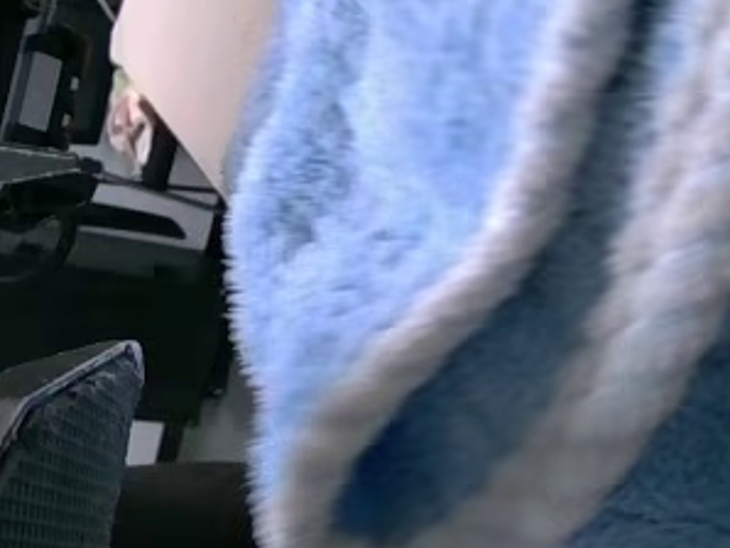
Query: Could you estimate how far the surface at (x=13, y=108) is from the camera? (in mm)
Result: 241mm.
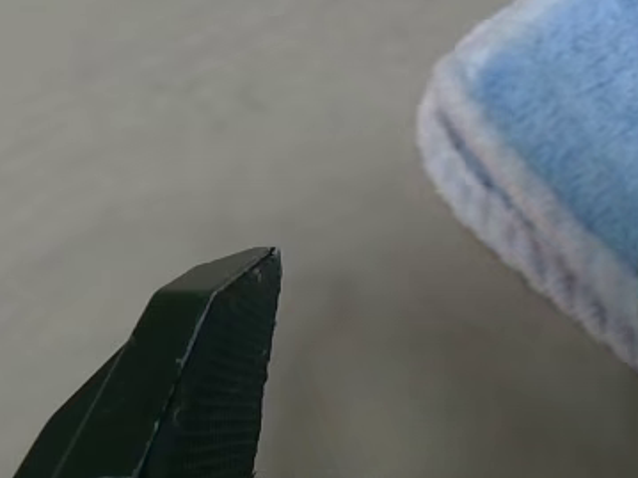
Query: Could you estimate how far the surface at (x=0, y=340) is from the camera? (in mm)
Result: 147mm.
